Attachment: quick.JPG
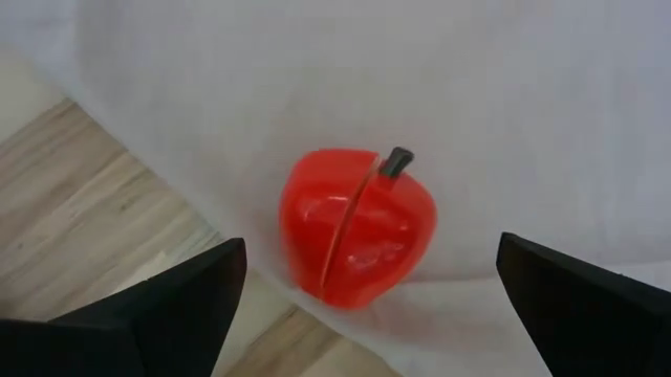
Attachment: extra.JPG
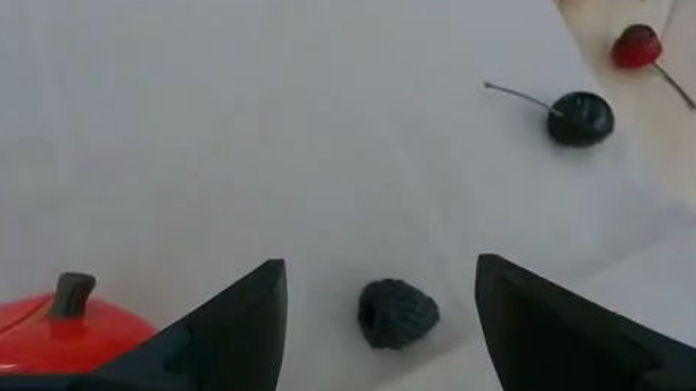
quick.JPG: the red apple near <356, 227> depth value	12.0cm.
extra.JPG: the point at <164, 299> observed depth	15.9cm.
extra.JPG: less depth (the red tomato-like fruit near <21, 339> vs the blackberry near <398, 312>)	The red tomato-like fruit.
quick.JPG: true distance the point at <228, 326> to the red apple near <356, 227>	5.2cm.
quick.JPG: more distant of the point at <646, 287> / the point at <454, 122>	The point at <454, 122>.
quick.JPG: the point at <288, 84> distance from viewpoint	16.0cm.
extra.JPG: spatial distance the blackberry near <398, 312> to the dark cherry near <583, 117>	11.5cm.
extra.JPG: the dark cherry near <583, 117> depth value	20.3cm.
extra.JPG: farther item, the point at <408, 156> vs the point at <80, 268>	The point at <408, 156>.
